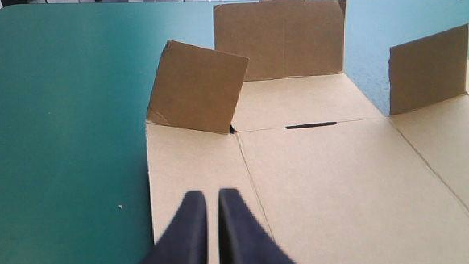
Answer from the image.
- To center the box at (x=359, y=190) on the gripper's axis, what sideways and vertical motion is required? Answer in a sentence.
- To line the gripper up with the box at (x=359, y=190) in its own frame, it should move 5.6 inches right and 5.1 inches down.
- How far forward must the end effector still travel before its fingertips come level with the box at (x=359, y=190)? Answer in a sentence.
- Along the tool axis, the box at (x=359, y=190) sits beyond the tool tip by 8.8 inches.
